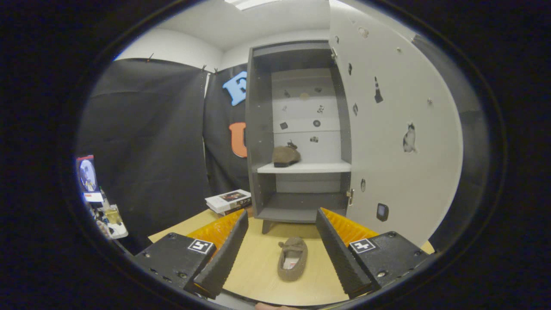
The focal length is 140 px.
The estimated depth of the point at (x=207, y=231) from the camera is 0.080 m.
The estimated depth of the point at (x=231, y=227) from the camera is 0.096 m.
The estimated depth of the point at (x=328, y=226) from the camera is 0.093 m.
